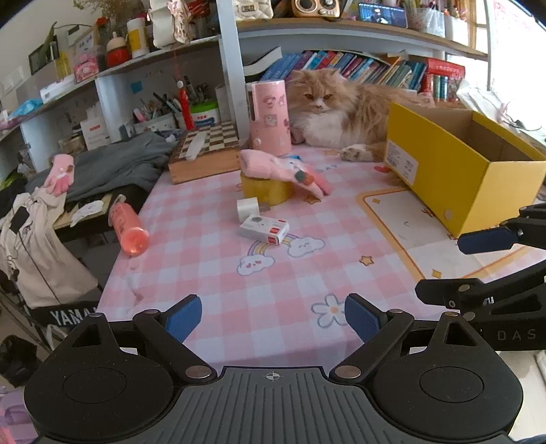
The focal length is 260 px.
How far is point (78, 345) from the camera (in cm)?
6.2
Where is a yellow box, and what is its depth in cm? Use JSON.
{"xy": [473, 171], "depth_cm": 22.2}
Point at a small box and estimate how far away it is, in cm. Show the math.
Pixel: (268, 230)
Opposite edges: (242, 223), (286, 234)
Size in pixels = √((286 - 242)² + (234 - 223)²) = 45 px
Real size ≈ 5.8 cm
Depth = focal length · real size / size in pixels = 260 · 5.8 / 45 = 33.5 cm
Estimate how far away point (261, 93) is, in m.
0.437
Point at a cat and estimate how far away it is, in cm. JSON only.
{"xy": [332, 111], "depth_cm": 51.9}
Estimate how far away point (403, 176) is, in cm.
37.5
